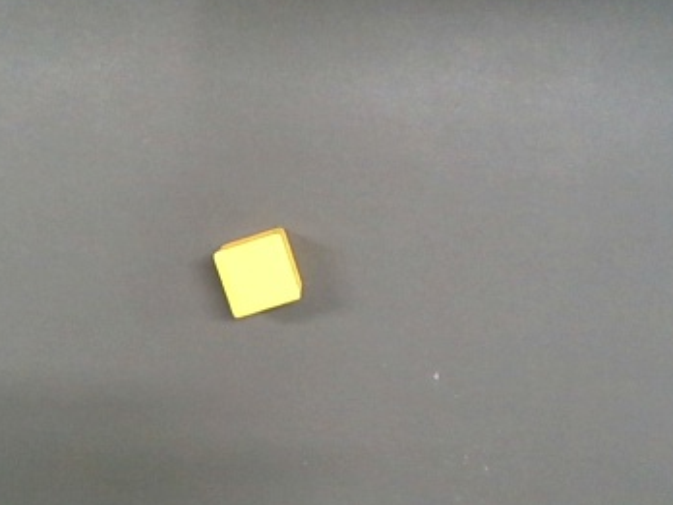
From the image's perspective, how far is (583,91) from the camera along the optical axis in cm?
57.1

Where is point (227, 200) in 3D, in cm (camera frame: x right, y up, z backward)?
(-8.4, 3.9, -57.1)

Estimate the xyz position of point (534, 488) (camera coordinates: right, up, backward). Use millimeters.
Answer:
(159, -190, -600)

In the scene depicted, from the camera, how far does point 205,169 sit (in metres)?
0.568

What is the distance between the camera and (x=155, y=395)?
1.917 feet

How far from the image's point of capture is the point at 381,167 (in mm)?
572

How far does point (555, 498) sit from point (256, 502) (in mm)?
242

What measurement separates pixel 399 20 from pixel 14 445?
1.470 feet

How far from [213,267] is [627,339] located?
32.7cm

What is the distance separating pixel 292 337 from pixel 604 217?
0.256m

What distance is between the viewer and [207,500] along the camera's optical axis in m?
0.594

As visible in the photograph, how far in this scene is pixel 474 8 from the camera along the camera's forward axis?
22.17 inches

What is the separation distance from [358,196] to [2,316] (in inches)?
11.55

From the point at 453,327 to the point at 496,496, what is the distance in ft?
0.471

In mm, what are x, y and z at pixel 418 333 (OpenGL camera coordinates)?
(64, -64, -585)

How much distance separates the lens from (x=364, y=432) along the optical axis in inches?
23.30

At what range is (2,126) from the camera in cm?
56.1

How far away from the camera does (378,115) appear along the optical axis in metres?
0.568
